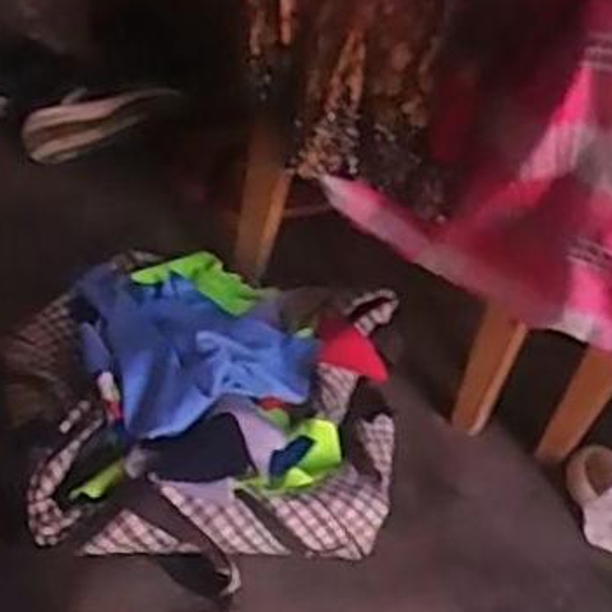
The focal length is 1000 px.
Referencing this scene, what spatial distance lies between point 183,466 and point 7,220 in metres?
0.578

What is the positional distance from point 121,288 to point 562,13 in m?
0.582

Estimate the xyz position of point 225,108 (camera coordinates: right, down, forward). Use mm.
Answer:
(-116, -273, 1444)

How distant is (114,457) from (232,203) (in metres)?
0.485

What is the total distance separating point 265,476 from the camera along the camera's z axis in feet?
3.400

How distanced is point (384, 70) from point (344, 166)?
125 millimetres

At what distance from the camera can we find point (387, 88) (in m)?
1.012

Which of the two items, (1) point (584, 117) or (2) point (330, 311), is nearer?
(1) point (584, 117)

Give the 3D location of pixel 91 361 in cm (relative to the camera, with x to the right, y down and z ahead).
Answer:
(-23.3, 6.1, 107.1)

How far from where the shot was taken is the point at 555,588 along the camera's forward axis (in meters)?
1.129

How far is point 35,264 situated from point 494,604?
0.789 metres

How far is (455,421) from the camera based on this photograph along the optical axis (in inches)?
49.17

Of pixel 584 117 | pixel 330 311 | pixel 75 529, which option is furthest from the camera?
pixel 330 311

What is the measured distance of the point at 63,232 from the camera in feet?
4.680

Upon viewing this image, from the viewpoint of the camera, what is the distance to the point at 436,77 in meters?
0.975

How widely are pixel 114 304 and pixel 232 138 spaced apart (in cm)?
37.8

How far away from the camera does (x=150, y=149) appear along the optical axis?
145.3 cm

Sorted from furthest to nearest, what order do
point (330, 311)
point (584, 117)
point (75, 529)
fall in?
point (330, 311) → point (75, 529) → point (584, 117)

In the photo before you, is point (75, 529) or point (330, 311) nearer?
point (75, 529)

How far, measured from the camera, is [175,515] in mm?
996

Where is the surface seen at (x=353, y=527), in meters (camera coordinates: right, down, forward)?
(0.049, 0.236, 1.054)

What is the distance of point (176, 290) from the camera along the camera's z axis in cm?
122.5
